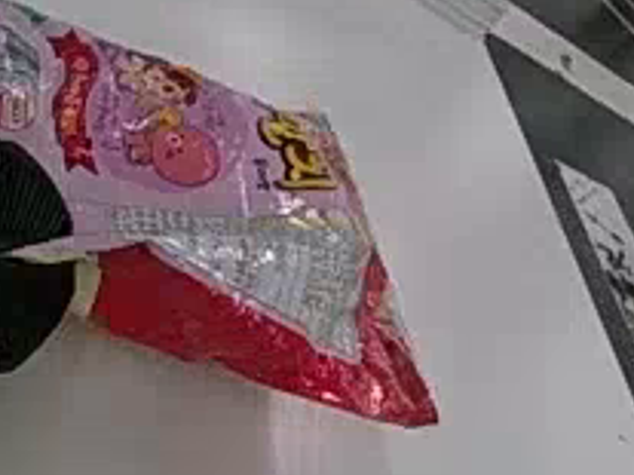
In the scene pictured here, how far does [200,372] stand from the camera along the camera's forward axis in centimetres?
26.6

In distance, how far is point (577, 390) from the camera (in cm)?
42.2

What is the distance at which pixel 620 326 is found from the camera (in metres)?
2.34

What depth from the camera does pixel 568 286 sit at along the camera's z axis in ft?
1.64

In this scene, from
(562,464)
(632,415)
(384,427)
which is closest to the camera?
(384,427)

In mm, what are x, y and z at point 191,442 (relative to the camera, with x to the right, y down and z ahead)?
(-47, 77, 244)

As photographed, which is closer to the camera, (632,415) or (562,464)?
(562,464)

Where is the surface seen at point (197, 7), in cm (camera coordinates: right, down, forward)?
(-8.0, -15.2, 43.9)

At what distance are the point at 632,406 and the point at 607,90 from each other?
4.02m

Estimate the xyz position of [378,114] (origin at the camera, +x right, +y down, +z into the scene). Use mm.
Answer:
(44, -89, 490)

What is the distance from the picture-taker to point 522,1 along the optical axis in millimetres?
4011

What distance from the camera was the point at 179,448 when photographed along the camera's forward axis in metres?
0.24

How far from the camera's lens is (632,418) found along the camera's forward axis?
1.447 feet

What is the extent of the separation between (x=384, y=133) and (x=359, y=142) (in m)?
0.03

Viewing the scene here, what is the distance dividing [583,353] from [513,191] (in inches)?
5.74

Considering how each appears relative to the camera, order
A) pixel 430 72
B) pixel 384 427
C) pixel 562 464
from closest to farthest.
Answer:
pixel 384 427
pixel 562 464
pixel 430 72

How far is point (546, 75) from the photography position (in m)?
3.48

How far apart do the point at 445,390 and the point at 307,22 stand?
300 millimetres

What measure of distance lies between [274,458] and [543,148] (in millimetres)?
2798

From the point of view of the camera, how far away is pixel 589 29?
4.65 metres

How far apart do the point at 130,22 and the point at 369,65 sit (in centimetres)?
20.5

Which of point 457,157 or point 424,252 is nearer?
point 424,252

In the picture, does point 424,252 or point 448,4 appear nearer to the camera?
point 424,252
